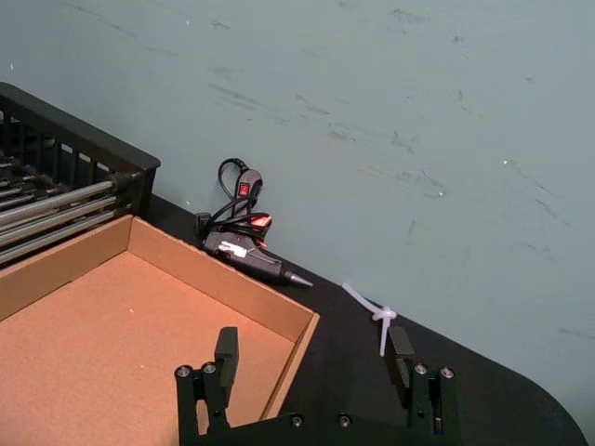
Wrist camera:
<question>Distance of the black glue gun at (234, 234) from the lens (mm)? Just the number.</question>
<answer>387</answer>
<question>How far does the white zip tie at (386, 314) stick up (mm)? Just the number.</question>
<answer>21</answer>
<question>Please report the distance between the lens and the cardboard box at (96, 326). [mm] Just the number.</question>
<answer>272</answer>
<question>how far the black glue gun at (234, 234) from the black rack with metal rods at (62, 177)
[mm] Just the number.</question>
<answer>195</answer>
